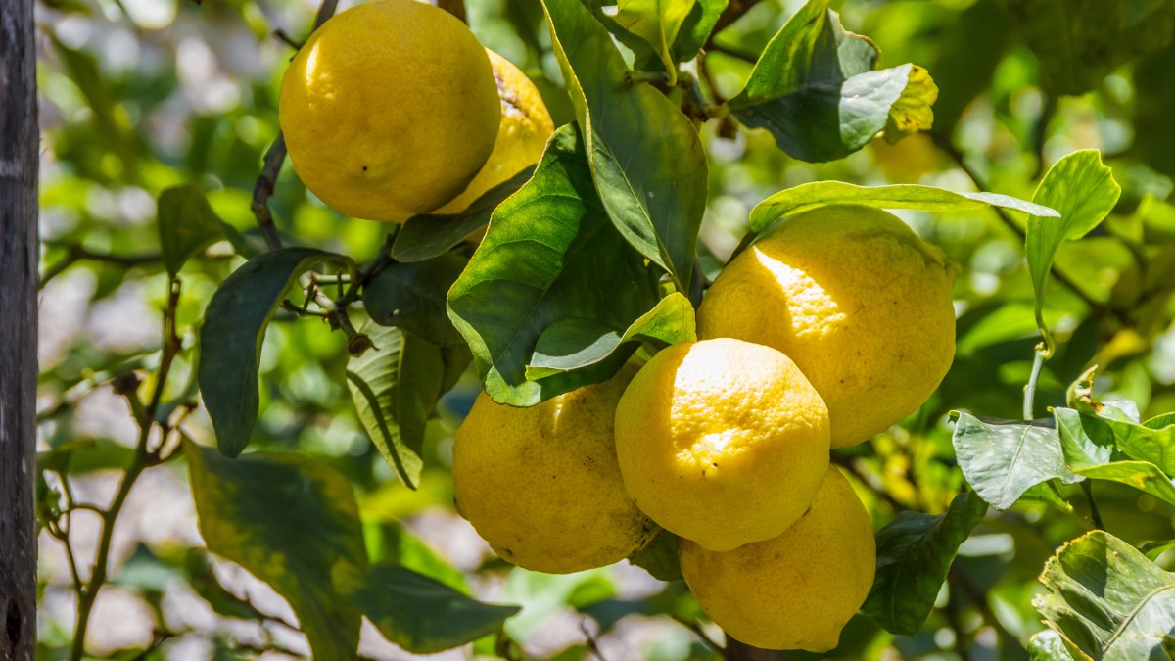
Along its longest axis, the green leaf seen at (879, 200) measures 8.9 centimetres.
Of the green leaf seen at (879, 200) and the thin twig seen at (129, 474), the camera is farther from the thin twig.
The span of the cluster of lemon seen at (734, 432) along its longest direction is 15.0 centimetres.
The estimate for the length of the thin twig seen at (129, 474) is 15.4 centimetres.
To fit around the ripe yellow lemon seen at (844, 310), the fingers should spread 6.9 centimetres.
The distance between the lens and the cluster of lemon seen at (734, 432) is 44.7 centimetres.
